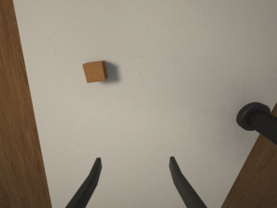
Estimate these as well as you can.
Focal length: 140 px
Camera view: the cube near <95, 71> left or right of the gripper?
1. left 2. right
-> 1
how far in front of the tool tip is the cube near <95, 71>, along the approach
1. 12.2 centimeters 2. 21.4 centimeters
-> 2
